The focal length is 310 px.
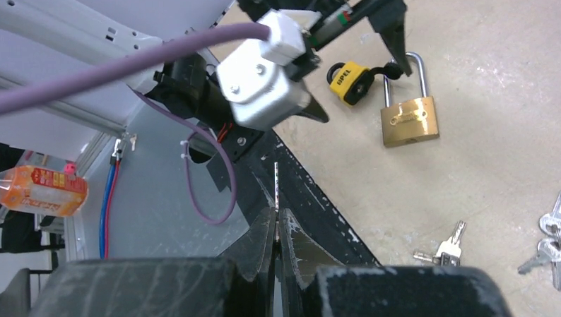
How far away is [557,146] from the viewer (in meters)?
0.261

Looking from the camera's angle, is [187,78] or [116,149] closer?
[187,78]

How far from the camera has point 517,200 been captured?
265mm

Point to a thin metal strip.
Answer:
[277,191]

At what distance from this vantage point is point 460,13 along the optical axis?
34.7 cm

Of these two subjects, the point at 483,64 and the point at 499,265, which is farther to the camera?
the point at 483,64

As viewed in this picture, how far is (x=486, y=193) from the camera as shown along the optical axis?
0.280 metres

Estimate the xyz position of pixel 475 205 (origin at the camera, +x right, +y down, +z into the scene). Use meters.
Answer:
(0.182, 0.044, 0.282)

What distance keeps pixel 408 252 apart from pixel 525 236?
0.319 ft

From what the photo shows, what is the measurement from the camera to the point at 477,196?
0.930ft

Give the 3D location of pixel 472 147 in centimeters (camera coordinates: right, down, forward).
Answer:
(18.9, -1.0, 29.9)

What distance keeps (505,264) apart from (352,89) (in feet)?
0.766

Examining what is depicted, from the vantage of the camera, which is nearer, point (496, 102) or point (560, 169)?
point (560, 169)

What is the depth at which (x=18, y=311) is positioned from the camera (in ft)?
5.618

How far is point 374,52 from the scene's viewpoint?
1.309ft

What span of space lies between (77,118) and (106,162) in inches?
4.89

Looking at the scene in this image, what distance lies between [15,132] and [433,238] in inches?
40.93

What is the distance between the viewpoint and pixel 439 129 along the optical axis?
0.322 m
